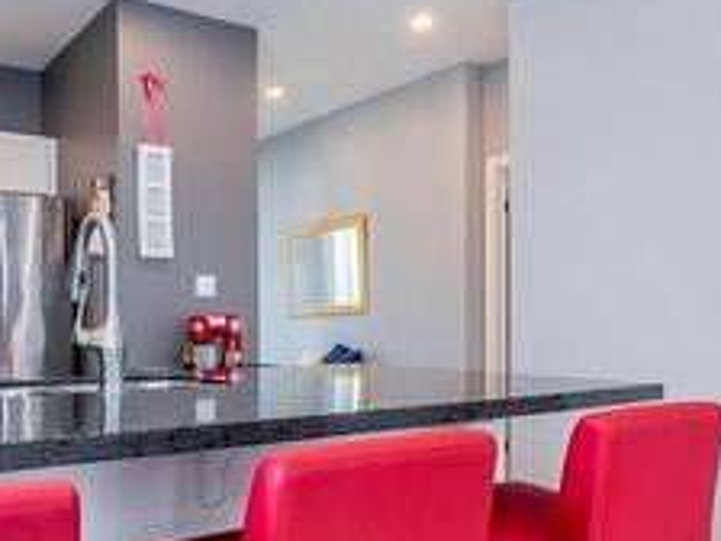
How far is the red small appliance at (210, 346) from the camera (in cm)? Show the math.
Opposite edges: (213, 312), (213, 381)
Real size: about 33.1 cm
Size in pixels = 381 - 312 = 69 px
Focal length: about 730 px
Depth = focal length * real size / size in pixels = 730 * 33.1 / 69 = 350.2 cm
